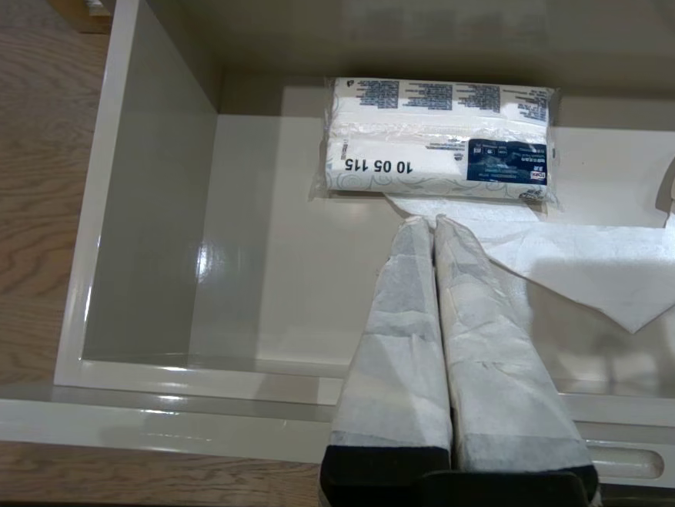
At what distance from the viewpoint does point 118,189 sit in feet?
1.12

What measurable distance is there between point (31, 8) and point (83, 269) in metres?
0.93

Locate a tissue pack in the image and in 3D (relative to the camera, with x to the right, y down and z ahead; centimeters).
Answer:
(439, 140), at (8.6, -9.4, 42.0)

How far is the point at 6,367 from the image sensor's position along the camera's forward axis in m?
0.88

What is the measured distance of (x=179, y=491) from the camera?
80.7cm

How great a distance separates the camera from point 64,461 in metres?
0.84

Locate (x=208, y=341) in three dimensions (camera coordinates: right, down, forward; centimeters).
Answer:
(-11.1, 7.7, 45.2)

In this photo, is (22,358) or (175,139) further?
(22,358)

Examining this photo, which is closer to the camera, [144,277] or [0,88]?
[144,277]

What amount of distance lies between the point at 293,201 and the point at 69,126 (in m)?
0.69

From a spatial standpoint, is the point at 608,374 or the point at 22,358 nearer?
the point at 608,374

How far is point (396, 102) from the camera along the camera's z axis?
0.43 meters

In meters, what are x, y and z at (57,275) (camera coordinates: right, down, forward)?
(-0.470, 0.038, 0.905)

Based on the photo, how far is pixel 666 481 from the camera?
0.21 meters

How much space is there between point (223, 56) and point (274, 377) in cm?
30.8

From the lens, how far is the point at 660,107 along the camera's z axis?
445 millimetres

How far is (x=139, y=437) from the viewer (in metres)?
0.24
